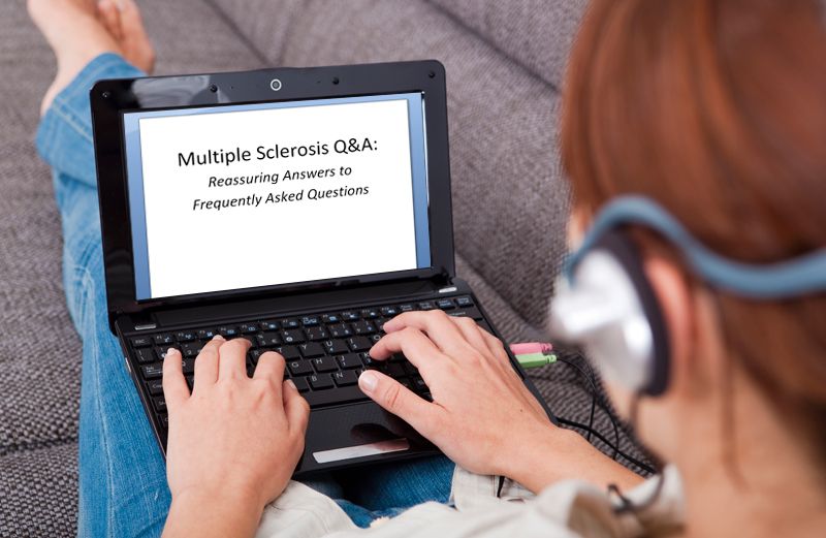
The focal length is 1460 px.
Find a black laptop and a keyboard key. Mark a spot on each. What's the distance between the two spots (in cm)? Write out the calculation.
Black laptop: pixel (280, 231), depth ≈ 107.0 cm
Keyboard key: pixel (335, 396), depth ≈ 99.3 cm
Offset in the image plane ≈ 12.2 cm
Depth offset = 107.0 - 99.3 = 7.7 cm
Distance = √(offset in the image plane² + depth offset²) = √(12.2² + 7.7²) = 14.4 cm
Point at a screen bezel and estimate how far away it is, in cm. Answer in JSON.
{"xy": [251, 94], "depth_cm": 105.4}
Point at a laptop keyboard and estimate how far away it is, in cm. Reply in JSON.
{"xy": [302, 348], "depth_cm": 102.5}
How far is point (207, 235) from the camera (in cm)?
105.1
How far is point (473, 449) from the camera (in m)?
0.920
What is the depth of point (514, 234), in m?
1.306
